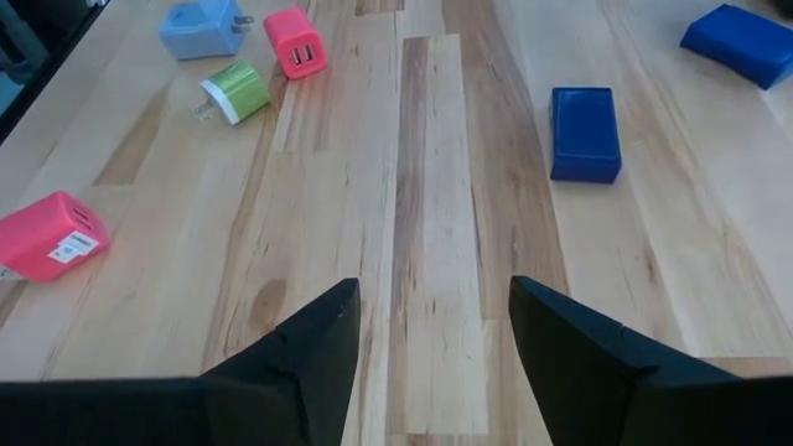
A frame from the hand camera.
Query: Turn the picture a full 360 degrees. Is the blue block @ [736, 37] now to the left or right of the red charger @ [293, 36]?
Result: right
Query: If something were placed exactly halfway between the red charger @ [293, 36] and the blue block @ [736, 37], would it appear to the left of the red charger @ [293, 36]?
Result: no
